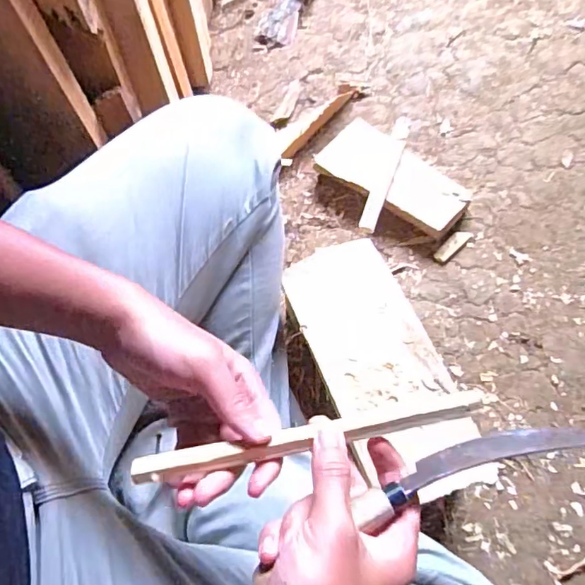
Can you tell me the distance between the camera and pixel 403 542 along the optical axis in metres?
0.307

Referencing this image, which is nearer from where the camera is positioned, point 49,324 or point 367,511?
point 367,511

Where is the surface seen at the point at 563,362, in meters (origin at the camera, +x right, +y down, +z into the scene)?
(0.335, 0.086, 0.662)

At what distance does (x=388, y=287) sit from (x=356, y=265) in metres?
0.043

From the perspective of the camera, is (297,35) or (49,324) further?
(297,35)

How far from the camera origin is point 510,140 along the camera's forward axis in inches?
30.26

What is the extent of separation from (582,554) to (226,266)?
0.500 m

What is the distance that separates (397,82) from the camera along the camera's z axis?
81.0 centimetres

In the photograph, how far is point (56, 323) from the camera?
13.98 inches

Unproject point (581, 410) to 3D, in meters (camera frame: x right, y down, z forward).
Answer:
(0.347, 0.142, 0.643)

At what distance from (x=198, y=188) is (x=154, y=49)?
0.775ft

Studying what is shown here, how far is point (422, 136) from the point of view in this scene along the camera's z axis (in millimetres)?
782

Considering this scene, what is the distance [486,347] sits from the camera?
0.670m

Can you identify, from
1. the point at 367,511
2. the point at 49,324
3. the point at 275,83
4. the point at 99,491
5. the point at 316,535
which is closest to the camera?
the point at 316,535

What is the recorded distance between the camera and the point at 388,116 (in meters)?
0.796

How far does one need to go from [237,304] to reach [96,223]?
153 mm

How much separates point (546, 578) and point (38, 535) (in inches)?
20.38

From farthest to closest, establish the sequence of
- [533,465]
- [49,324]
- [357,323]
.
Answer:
[533,465], [357,323], [49,324]

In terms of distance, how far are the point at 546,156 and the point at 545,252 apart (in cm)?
14.8

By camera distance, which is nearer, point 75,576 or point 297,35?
point 75,576

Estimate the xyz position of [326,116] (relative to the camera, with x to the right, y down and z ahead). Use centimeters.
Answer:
(4.9, -25.4, 77.3)

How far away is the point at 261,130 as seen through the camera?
53.8cm

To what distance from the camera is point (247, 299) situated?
1.785 feet
